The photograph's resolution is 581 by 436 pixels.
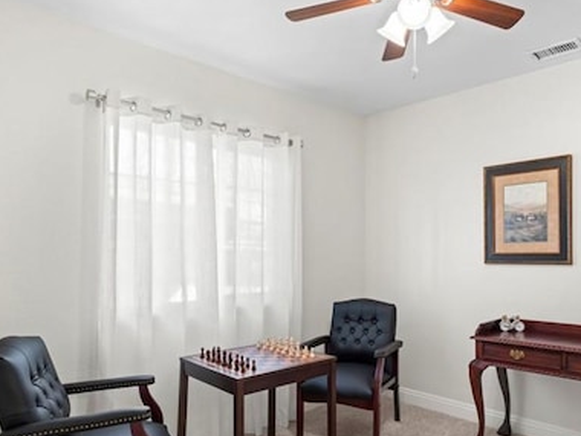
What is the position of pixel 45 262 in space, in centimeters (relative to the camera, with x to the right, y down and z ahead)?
(-129, 25, 276)

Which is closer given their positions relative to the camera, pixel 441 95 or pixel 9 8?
pixel 9 8

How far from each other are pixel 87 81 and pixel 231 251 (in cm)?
131

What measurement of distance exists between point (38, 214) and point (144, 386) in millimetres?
1072

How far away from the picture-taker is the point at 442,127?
12.5 feet

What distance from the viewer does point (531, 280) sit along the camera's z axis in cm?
312

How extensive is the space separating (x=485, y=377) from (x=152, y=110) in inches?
116

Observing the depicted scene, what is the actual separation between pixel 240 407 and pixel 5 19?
2308 mm

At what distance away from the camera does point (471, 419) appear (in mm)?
3377

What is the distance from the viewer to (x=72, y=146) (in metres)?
2.90

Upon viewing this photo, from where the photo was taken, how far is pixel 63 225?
283cm

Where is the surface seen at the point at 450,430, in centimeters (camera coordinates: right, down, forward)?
(117, 156, 320)

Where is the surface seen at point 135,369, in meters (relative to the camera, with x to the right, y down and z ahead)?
(-0.91, 0.91, 2.93)

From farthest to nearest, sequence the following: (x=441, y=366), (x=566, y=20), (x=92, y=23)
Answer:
(x=441, y=366) → (x=92, y=23) → (x=566, y=20)

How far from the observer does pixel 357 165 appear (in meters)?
4.40

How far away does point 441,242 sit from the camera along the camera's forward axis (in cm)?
374

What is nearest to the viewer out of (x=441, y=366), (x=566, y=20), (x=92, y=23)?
(x=566, y=20)

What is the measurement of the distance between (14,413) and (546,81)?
11.6 feet

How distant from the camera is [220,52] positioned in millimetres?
3261

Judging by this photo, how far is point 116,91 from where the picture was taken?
9.83 feet

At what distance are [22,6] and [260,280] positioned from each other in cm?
206

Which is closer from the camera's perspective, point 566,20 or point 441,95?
point 566,20

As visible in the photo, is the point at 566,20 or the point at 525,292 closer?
the point at 566,20
